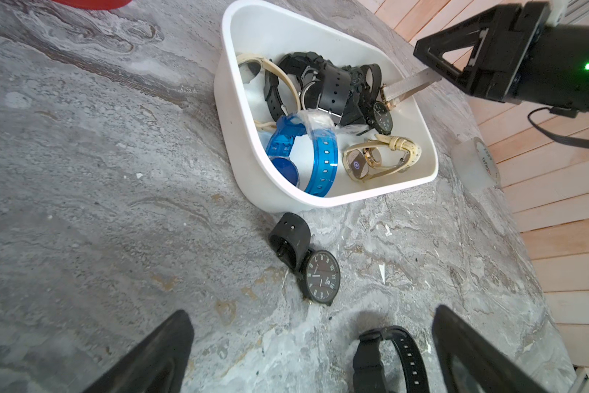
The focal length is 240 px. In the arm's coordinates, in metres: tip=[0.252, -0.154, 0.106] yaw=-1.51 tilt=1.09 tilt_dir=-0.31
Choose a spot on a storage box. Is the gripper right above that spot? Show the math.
Storage box: pixel (290, 24)
Spot straight below the gripper: (230, 320)
Error right in the image: about -0.004 m
Error up in the image: about 0.215 m
Image right, in the arm's axes = (cos(yaw), sin(yaw)) = (cos(-1.51), sin(-1.51)) = (0.061, -0.998)
Image up, in the arm's axes = (-sin(yaw), cos(yaw)) = (0.998, 0.061)
Move = error right * image right + error up * image up = -0.004 * (0.061, -0.998) + 0.215 * (0.998, 0.061) = (0.214, 0.017) m
Goal = tip + move = (0.252, -0.154) + (0.214, 0.017) = (0.466, -0.137) m
Length of the move = sqrt(0.214^2 + 0.017^2) = 0.215 m
Lined up (within 0.02 m)? 0.215 >= 0.02, so no
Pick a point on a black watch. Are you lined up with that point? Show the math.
Black watch: pixel (322, 277)
Spot straight below the gripper: (230, 320)
Error right in the image: about 0.070 m
Error up in the image: about 0.030 m
Image right, in the arm's axes = (cos(yaw), sin(yaw)) = (cos(-1.51), sin(-1.51)) = (0.061, -0.998)
Image up, in the arm's axes = (-sin(yaw), cos(yaw)) = (0.998, 0.061)
Move = error right * image right + error up * image up = 0.070 * (0.061, -0.998) + 0.030 * (0.998, 0.061) = (0.034, -0.068) m
Goal = tip + move = (0.252, -0.154) + (0.034, -0.068) = (0.286, -0.222) m
Length of the move = sqrt(0.034^2 + (-0.068)^2) = 0.076 m
Lined up (within 0.02 m)? 0.076 >= 0.02, so no
